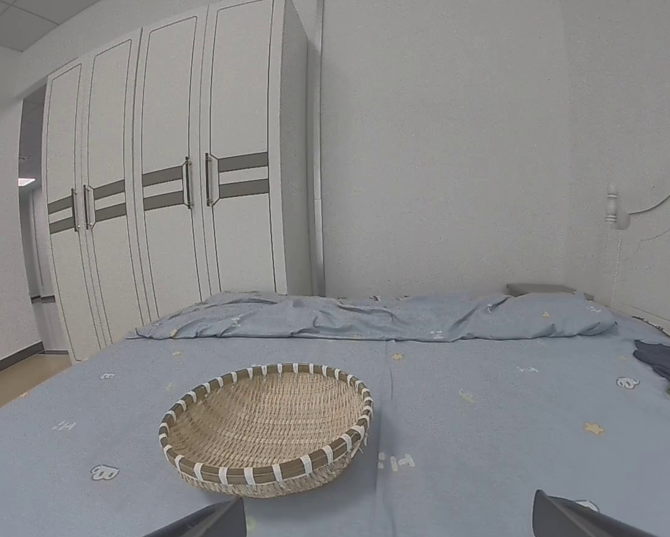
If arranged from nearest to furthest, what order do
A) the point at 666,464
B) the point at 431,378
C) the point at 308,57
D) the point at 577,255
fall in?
the point at 666,464
the point at 431,378
the point at 577,255
the point at 308,57

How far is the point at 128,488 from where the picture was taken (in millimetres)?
316

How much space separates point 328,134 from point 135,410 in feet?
5.75

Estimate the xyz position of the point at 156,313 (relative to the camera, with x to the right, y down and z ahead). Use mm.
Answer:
(-949, 197, 1600)

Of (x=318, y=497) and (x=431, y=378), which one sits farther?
(x=431, y=378)

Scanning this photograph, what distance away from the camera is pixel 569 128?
1.65 meters

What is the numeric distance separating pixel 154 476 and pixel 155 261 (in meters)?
1.42

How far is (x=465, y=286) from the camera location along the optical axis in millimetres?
1834

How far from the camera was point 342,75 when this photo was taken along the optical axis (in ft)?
6.05

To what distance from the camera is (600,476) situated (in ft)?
0.82

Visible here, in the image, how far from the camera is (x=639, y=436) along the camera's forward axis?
0.995ft

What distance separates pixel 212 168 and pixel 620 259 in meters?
1.90

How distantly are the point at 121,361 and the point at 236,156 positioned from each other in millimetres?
999

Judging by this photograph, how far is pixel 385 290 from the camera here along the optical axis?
1920 millimetres

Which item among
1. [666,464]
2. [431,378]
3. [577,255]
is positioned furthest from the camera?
[577,255]

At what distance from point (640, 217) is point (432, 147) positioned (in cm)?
117.1

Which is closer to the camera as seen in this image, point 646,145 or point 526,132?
point 646,145

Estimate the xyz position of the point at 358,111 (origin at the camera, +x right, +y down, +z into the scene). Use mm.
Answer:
(113, -935, 1857)

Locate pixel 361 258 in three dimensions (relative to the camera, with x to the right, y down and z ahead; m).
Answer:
(0.160, -0.065, 1.932)

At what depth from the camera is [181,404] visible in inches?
15.74

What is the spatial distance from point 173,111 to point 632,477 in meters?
1.99

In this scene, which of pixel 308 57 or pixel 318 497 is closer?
pixel 318 497

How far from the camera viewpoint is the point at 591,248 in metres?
1.42
